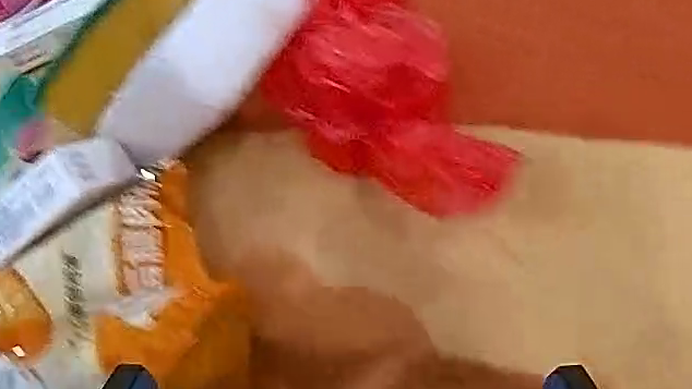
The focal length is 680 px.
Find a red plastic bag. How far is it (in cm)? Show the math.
Pixel: (360, 78)
Endpoints: (315, 155), (447, 49)
Size in the image = √((447 - 315)² + (155 - 49)²) = 169 px
True size ≈ 5.4 cm
Depth = focal length · true size / size in the image = 680 · 5.4 / 169 = 21.7 cm
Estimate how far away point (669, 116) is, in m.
0.208
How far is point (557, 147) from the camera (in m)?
0.214
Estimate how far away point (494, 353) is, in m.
0.178
